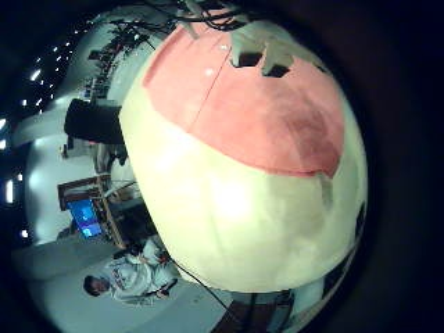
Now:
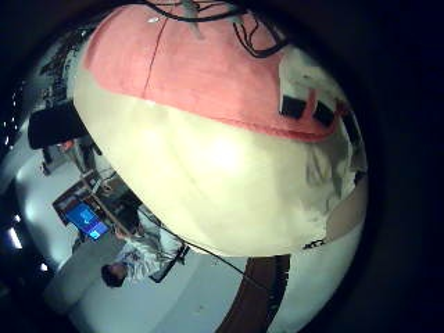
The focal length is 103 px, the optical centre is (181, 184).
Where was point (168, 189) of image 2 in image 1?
[181, 219]
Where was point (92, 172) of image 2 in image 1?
[104, 175]
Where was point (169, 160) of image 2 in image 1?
[190, 201]
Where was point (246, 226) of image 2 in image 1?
[232, 261]
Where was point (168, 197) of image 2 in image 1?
[179, 225]
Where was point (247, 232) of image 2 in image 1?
[232, 266]
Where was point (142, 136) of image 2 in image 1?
[175, 179]
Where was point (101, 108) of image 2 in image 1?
[148, 142]
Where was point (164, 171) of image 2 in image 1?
[183, 206]
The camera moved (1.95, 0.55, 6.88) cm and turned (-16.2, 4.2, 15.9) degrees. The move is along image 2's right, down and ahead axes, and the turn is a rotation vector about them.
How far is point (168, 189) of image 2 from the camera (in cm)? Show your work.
Match in image 1: (181, 219)
Lens distortion: small
With the camera's turn undone = (181, 219) rotated by (16.2, -4.2, -15.9) degrees = (179, 189)
Parallax in x = 179 - 168 = 11 px
Pixels from centre = 179 - 181 = -2 px
Depth = (focal length * move right - pixels from centre * move ahead) / parallax = (103 * 1.95 - (-2) * 6.88) / 11 = (200.85 - (-13.76)) / 11 = 214.61 / 11 = 19.5 cm
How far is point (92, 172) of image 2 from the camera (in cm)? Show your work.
Match in image 1: (104, 175)
Lens distortion: too large to triangulate
Depth by eye ≈ 315.0 cm
